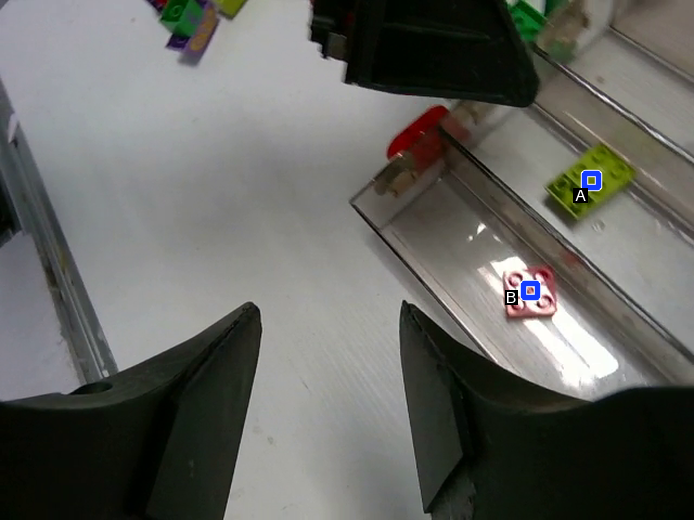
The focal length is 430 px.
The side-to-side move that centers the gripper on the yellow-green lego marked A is 0.17m right.
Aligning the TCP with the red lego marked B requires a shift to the right.
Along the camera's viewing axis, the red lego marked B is 0.29m out.
